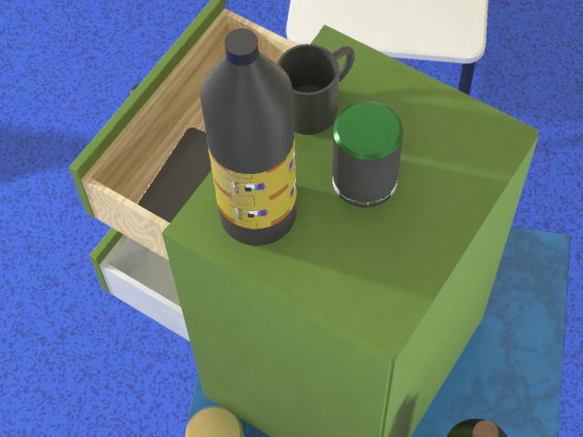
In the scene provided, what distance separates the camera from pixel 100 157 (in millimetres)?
1373

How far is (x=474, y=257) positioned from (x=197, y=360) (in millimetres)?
463

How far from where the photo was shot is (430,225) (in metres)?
1.277

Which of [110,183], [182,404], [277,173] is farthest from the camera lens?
[182,404]

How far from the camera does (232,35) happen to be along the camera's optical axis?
1.022 meters

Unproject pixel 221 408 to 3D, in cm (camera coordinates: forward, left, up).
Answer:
(169.9, 10.3, -28.2)

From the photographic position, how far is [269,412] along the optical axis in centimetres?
161.2

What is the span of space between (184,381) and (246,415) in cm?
95.3

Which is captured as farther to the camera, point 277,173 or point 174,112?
point 174,112

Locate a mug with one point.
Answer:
(313, 76)

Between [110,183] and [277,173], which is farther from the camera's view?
[110,183]

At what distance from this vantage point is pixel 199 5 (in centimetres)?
315.4

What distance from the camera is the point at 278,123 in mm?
1076

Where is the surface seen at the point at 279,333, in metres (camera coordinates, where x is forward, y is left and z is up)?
(1.321, 0.014, -0.133)

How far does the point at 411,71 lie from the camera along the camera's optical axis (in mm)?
1378

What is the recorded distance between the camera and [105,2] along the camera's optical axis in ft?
10.387

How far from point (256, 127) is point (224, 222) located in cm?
22.0

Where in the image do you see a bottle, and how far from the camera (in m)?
(250,141), 1.082 m

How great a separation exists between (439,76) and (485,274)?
155.0 centimetres
